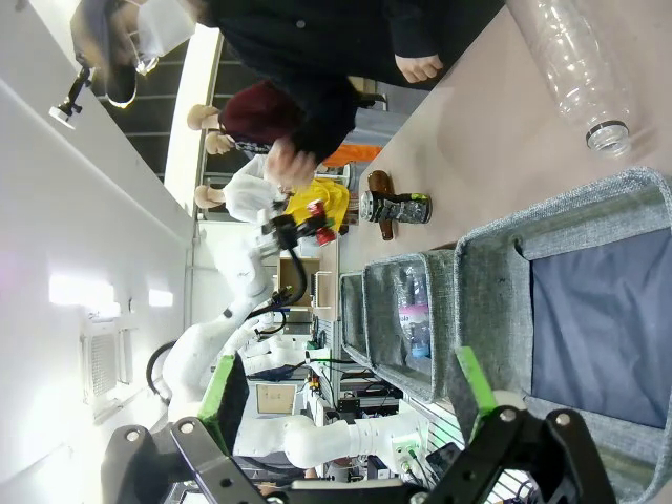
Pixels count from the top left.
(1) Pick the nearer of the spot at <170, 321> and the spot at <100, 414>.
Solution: spot at <100, 414>
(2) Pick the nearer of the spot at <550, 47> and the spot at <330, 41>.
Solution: spot at <550, 47>
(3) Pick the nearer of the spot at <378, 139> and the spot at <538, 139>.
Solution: spot at <538, 139>
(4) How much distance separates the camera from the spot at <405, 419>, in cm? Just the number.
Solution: 104.6
